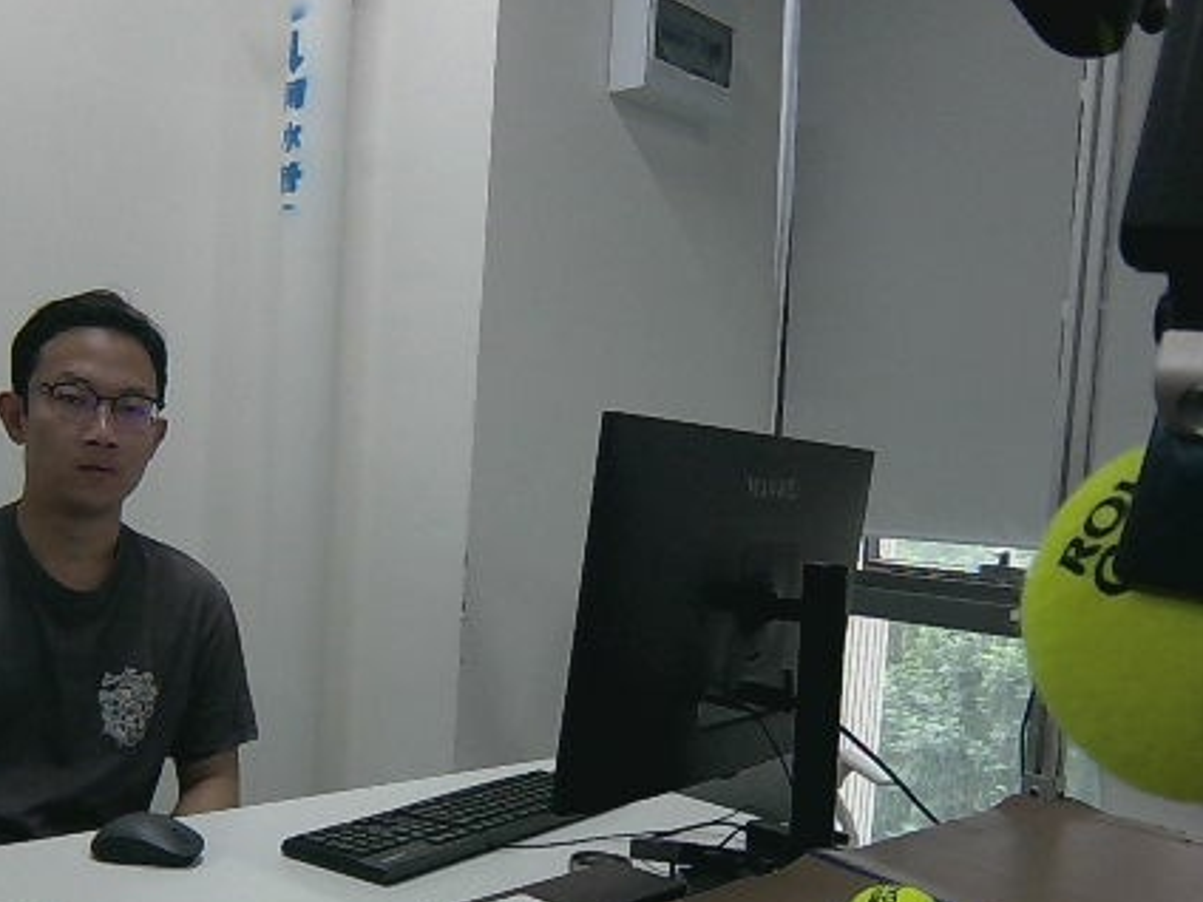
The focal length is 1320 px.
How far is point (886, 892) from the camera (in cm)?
80.0
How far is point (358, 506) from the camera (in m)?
2.48
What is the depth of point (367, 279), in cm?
244.7
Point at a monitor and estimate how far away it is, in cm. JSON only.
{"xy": [696, 667], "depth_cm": 112.9}
